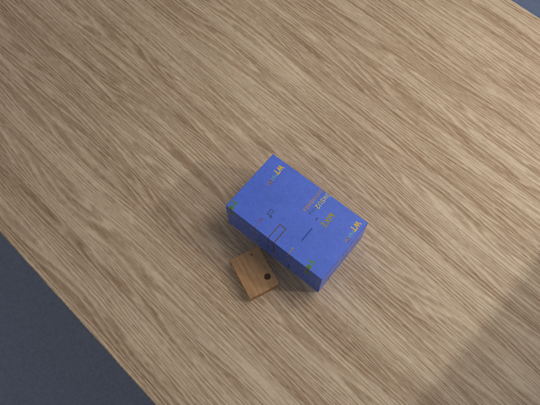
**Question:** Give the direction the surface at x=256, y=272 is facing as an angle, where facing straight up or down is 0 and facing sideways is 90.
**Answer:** approximately 0 degrees

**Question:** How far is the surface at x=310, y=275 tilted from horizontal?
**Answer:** approximately 89 degrees

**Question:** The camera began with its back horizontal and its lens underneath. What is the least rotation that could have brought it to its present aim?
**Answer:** approximately 23 degrees

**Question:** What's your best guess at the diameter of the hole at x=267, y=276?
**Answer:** approximately 1.2 centimeters

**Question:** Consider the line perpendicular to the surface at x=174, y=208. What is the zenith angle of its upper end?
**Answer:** approximately 0 degrees

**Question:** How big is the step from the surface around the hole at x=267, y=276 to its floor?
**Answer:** approximately 1.6 centimeters

